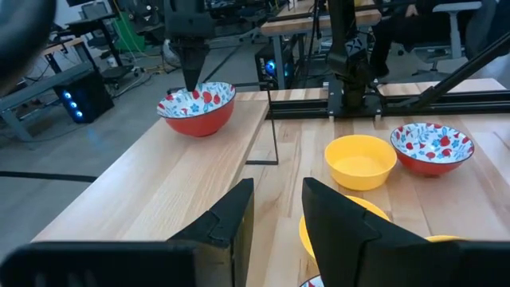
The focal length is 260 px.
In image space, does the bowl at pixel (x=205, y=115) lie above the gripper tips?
Yes.
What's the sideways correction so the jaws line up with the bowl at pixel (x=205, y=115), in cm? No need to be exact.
Something like 8 cm to the left.
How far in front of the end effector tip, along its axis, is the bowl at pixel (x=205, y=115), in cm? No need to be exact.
Close to 24 cm.
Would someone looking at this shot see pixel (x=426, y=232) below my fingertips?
Yes.
